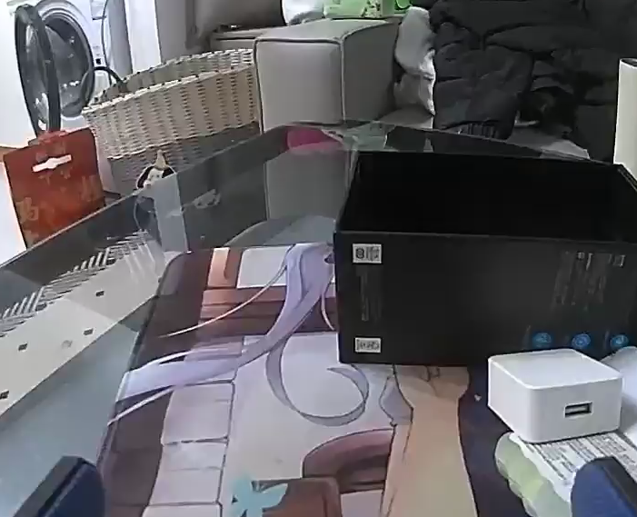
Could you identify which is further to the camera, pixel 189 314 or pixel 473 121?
pixel 473 121

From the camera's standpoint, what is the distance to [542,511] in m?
0.16

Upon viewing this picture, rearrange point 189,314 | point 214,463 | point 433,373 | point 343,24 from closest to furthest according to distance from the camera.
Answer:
point 214,463 → point 433,373 → point 189,314 → point 343,24

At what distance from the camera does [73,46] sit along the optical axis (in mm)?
1472

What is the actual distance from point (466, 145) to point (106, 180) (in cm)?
113.3

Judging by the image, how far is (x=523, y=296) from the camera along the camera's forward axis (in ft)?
0.80

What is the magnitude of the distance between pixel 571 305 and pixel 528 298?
0.87 inches

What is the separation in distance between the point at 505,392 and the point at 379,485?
6.4 centimetres

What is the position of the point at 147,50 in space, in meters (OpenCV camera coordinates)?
(-0.471, -0.577, 1.418)

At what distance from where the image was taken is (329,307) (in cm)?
32.3

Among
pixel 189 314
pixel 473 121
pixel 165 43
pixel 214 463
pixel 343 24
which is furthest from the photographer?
pixel 165 43

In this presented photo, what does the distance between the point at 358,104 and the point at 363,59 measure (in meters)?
0.08

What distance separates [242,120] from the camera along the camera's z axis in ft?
3.90

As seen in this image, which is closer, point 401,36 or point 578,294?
point 578,294

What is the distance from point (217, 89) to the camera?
44.68 inches

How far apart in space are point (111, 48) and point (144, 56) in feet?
0.35

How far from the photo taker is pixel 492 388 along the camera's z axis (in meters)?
0.23

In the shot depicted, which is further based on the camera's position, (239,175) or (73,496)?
(239,175)

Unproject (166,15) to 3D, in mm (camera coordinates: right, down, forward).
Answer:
(-411, -659, 1373)

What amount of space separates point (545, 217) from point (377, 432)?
0.563 ft

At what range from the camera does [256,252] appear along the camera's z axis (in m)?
0.39

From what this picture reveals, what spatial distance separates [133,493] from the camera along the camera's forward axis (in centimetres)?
20.9

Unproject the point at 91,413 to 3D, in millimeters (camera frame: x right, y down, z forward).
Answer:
(-113, 75, 253)
